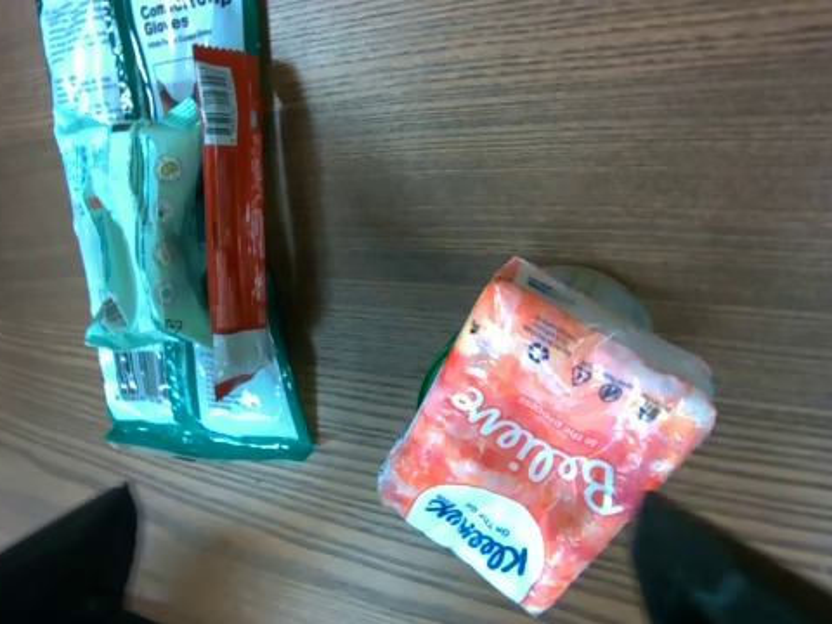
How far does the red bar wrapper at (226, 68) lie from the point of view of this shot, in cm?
about 23.4 centimetres

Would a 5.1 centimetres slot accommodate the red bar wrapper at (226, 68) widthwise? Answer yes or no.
yes

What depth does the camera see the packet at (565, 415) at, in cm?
about 12.2 centimetres

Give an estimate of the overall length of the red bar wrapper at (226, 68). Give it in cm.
about 14.5 centimetres

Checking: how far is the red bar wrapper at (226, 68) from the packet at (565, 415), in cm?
about 19.8 centimetres

